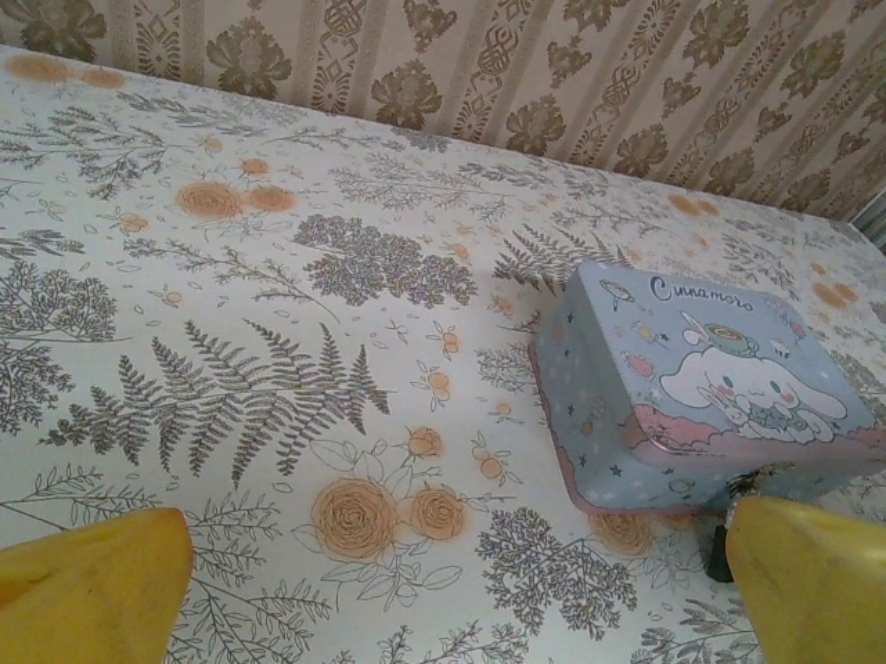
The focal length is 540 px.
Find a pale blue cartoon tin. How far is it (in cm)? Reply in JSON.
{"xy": [681, 386], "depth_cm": 27.5}
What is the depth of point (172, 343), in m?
0.28
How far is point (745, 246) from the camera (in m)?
0.59
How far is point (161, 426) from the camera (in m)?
0.25
